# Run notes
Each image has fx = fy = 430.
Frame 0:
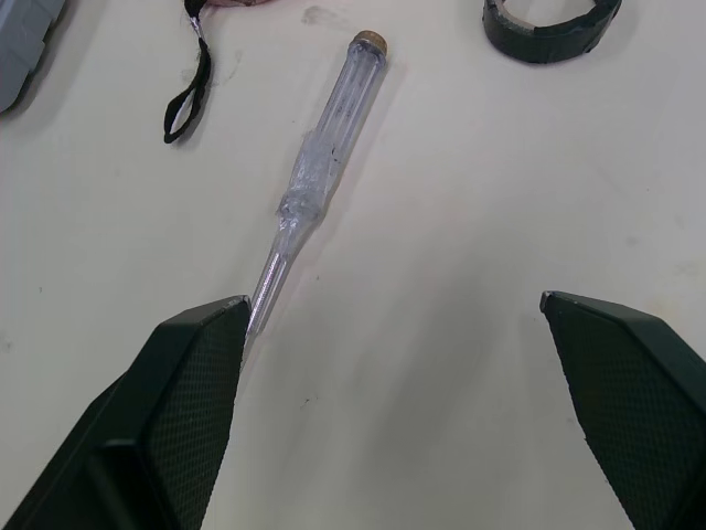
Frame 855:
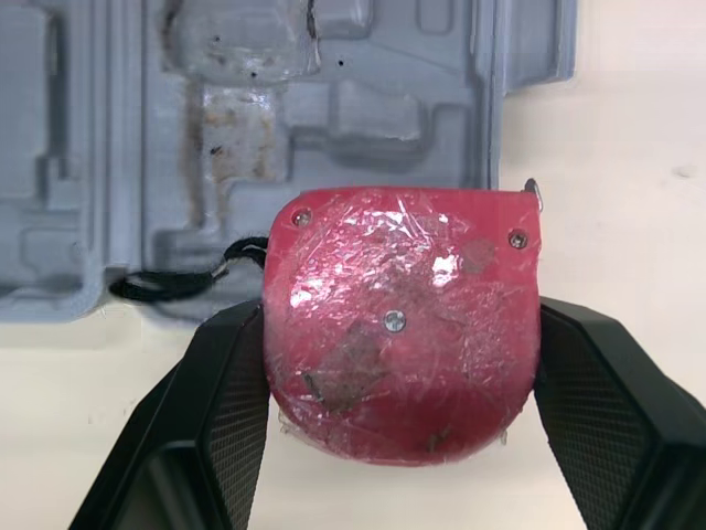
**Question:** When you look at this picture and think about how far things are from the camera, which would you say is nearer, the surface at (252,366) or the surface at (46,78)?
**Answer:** the surface at (252,366)

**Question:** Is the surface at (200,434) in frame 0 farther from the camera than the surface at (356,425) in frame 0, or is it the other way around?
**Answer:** the surface at (356,425) in frame 0

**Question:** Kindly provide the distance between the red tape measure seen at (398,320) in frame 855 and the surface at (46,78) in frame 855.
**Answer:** approx. 15.1 centimetres

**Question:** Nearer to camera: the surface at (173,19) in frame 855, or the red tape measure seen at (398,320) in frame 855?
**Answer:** the red tape measure seen at (398,320) in frame 855

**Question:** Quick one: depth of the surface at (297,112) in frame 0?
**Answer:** approx. 16.6 centimetres

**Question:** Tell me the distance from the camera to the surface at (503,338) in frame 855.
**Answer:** approx. 8.4 centimetres

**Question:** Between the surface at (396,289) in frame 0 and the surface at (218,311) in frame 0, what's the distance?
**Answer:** approx. 6.7 centimetres

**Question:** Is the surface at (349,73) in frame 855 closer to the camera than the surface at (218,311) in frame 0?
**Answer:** no

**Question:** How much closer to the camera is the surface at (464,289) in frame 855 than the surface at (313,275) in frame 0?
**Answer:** 5.9 centimetres

